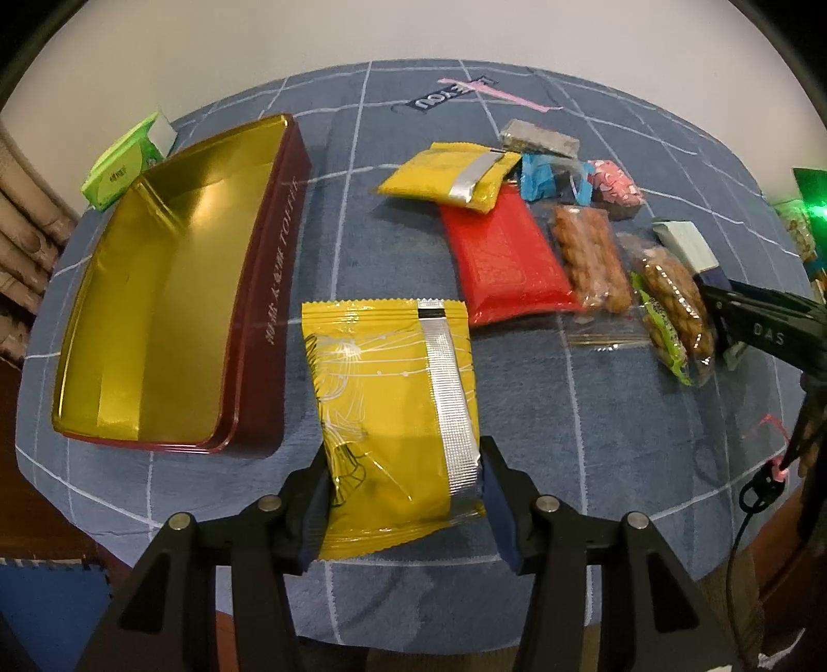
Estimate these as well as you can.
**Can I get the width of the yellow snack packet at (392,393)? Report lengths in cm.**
roughly 5.4 centimetres

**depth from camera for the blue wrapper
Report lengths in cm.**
roughly 17.5 centimetres

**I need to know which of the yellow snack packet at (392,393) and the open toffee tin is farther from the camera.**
the open toffee tin

